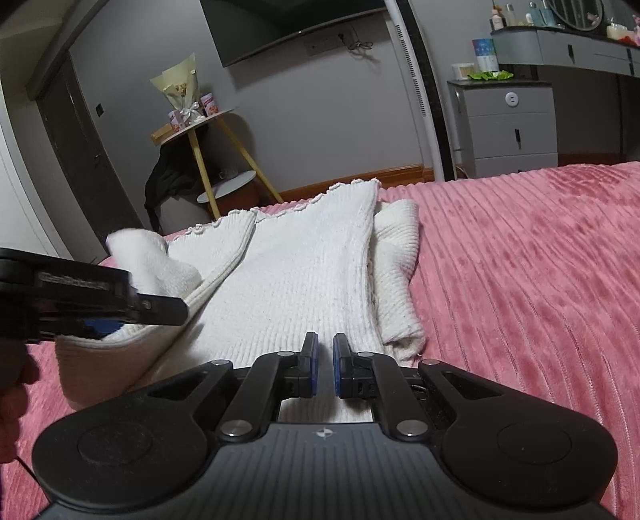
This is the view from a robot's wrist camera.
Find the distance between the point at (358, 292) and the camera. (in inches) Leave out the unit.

6.2

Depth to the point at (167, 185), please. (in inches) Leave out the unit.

62.6

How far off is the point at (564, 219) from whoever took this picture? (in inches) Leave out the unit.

7.4

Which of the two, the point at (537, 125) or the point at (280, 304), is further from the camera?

point at (537, 125)

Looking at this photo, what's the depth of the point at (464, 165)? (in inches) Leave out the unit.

50.9

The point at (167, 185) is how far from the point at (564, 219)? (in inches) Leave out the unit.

73.9

